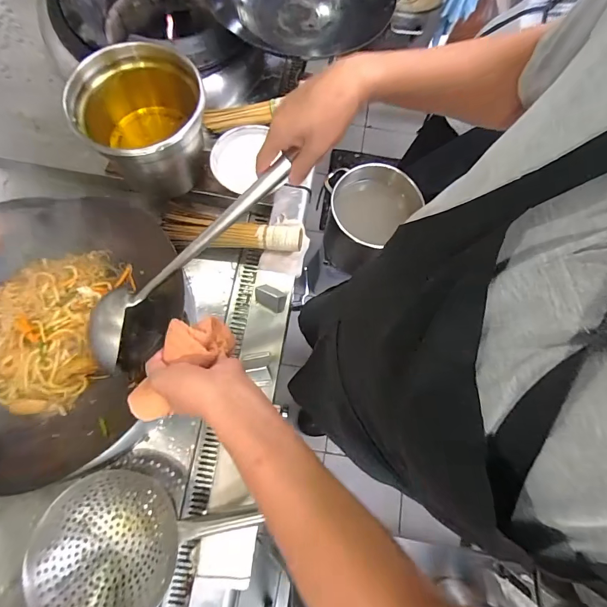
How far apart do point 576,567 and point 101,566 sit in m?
0.73

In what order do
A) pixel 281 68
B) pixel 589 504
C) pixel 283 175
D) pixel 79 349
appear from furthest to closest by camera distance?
pixel 281 68
pixel 79 349
pixel 283 175
pixel 589 504

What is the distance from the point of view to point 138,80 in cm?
66.7

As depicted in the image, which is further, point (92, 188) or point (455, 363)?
point (92, 188)

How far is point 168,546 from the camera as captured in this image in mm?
637

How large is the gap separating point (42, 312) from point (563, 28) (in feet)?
2.55

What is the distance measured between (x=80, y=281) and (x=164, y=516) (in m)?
0.45

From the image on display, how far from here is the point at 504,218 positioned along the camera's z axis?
8.77 inches

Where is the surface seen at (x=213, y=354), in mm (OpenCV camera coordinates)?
(-102, 57, 409)

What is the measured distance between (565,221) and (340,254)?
995 millimetres

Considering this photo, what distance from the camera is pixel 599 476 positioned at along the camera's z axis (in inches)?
6.28

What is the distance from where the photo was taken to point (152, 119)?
69.6cm

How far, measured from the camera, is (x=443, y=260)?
26.0 centimetres

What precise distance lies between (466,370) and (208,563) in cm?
59.4

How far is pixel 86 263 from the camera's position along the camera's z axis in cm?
63.5

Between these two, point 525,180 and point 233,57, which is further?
point 233,57

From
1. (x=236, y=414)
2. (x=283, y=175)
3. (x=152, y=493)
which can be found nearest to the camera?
(x=236, y=414)

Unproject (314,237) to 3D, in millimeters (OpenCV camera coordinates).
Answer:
(46, -294, 1595)

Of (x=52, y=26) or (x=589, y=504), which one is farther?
(x=52, y=26)

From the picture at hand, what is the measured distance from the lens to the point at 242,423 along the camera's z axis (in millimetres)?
341

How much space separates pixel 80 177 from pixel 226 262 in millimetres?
377

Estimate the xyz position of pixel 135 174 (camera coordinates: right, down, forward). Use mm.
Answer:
(-367, -283, 771)

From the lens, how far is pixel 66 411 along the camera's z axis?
571 millimetres
